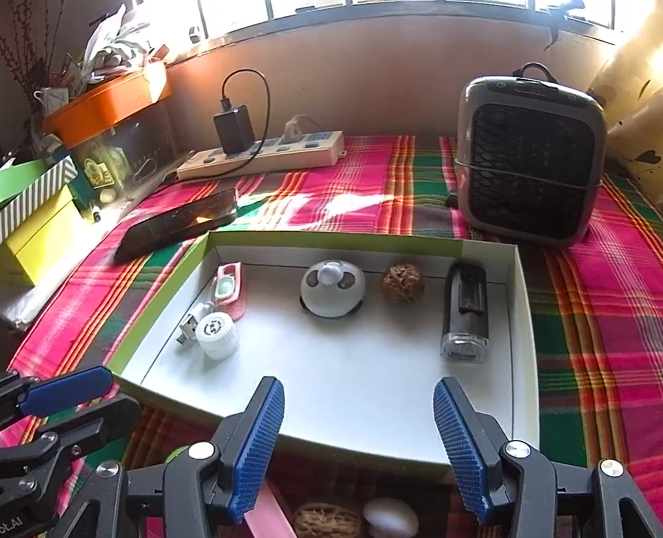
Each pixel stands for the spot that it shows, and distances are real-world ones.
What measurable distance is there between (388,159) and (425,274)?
23.5cm

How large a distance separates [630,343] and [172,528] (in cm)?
26.3

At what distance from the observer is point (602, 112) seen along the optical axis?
0.537 feet

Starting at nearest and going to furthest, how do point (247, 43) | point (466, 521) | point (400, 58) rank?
point (466, 521)
point (400, 58)
point (247, 43)

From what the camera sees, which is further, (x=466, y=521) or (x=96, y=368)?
(x=96, y=368)

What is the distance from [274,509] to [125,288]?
276 millimetres

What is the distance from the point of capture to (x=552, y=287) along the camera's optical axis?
0.692 ft

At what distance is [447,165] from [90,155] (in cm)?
62.3

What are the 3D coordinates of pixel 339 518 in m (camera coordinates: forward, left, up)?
(0.109, -0.001, -0.100)

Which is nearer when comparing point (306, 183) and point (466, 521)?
point (466, 521)

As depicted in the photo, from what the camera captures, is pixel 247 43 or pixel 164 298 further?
pixel 247 43

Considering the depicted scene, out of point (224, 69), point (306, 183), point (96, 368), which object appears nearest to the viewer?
point (96, 368)

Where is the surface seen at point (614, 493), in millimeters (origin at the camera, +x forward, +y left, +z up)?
(42, -63, -49)

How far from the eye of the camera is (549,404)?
0.483ft

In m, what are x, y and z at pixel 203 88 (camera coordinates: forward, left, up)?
(0.557, 0.252, 0.353)

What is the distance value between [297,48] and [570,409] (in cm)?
58.7

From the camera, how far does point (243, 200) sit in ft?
1.286

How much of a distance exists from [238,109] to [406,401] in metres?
0.434

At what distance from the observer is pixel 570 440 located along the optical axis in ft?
0.420

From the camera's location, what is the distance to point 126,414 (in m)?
0.120

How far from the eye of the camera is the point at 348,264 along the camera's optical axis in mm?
229

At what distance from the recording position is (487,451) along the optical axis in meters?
0.068

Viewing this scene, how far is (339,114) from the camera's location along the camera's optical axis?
52.6cm
